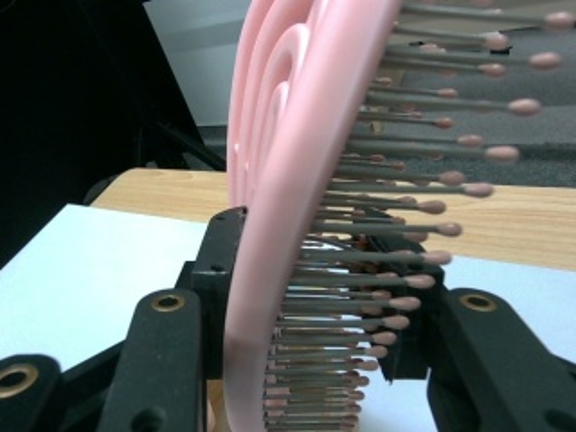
Need to know if the pink hairbrush at pixel [296, 180] is further from the camera than the spot at pixel [459, 216].
No

hey which is further back, the spot at pixel [15, 33] or the spot at pixel [573, 128]
spot at pixel [573, 128]

Distance between the spot at pixel [137, 233] and the pink hairbrush at pixel [296, 180] please
I need it in centimeters. Just the number.
37.0

Can you tell if the spot at pixel [555, 126] is closer to the camera than the spot at pixel [137, 233]?
No

Say the depth of the spot at pixel [89, 173]. I need it in centimeters. Just the number.
141.9

Find the distance between the spot at pixel [555, 126] and the spot at pixel [89, 173]. I need it in centimeters. Just the number.
160.7

Estimate the distance that separates the spot at pixel [427, 371] and the spot at pixel [15, 33]. I need it in centimeters. Just the number.
139.0

